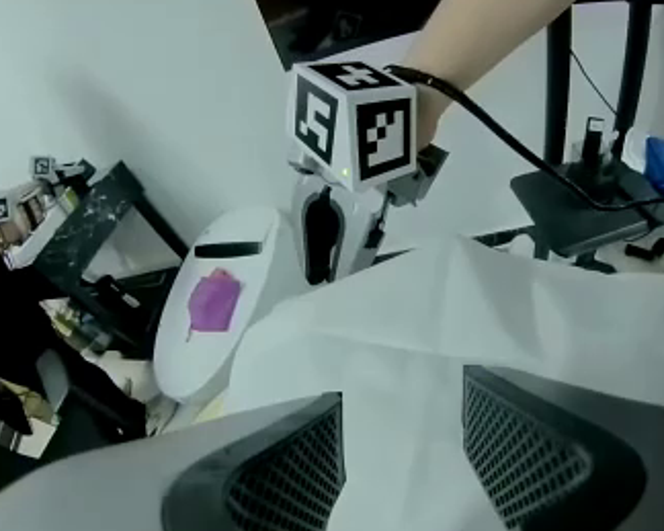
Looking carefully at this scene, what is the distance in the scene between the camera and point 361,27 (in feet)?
1.05

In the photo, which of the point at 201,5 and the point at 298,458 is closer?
the point at 298,458

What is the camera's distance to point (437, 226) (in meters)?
1.12

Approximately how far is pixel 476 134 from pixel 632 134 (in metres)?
0.46

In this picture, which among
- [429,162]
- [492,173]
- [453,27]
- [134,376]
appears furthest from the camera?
[134,376]

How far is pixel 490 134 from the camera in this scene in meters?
0.81

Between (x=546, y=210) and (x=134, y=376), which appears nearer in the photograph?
(x=546, y=210)

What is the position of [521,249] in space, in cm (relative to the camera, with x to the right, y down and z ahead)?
(69.0, -4.7, 99.5)

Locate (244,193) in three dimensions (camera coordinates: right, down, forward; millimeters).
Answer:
(-317, -251, 1100)

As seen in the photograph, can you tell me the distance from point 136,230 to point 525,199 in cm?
143.1

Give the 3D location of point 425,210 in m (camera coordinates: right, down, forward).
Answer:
(0.335, -0.199, 1.069)

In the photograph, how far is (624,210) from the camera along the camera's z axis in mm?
422

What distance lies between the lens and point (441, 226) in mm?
1118

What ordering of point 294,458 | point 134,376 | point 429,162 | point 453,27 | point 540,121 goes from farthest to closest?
point 134,376 → point 540,121 → point 429,162 → point 453,27 → point 294,458

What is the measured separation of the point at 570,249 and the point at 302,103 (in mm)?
504

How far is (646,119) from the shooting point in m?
0.63

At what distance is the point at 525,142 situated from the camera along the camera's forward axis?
802mm

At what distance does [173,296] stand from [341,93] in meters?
1.02

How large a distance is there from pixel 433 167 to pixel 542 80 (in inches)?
29.11

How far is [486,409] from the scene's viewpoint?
0.296ft

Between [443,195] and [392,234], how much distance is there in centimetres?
26.0

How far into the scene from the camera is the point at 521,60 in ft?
2.04
